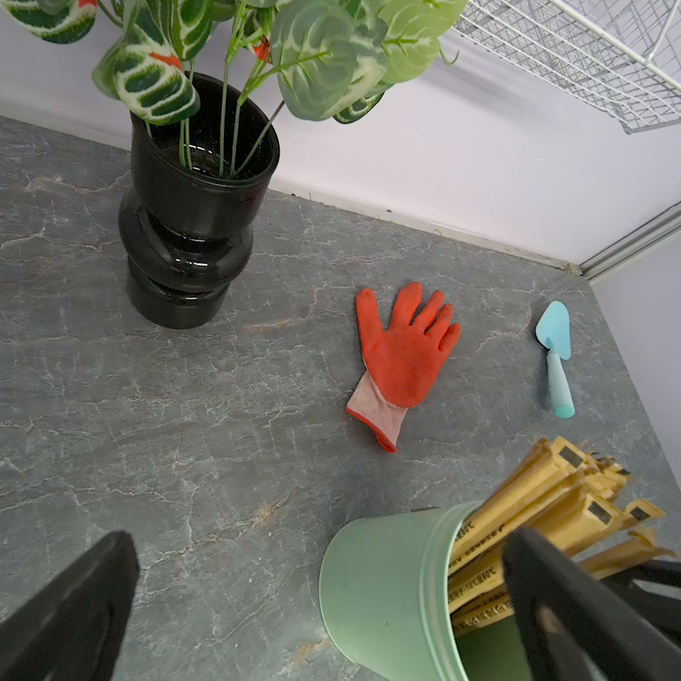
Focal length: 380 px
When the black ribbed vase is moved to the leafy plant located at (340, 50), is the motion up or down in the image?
up
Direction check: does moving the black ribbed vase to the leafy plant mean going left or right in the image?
right
